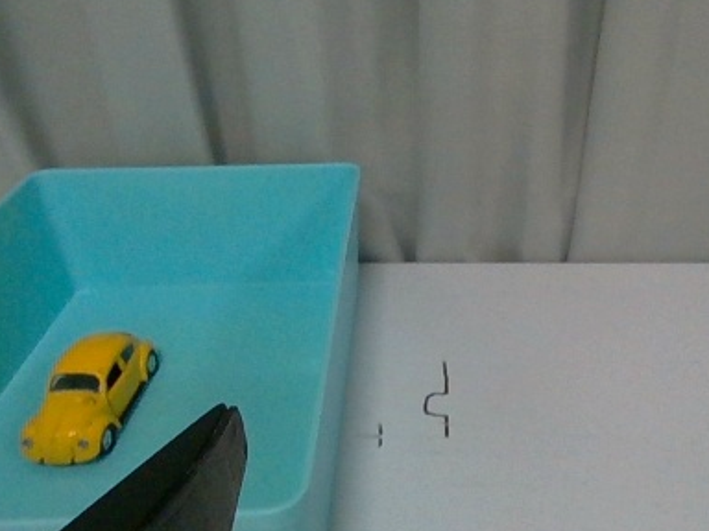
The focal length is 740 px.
How far apart are the fingertips and the yellow beetle toy? Roughly is fine.
I estimate 387 mm.
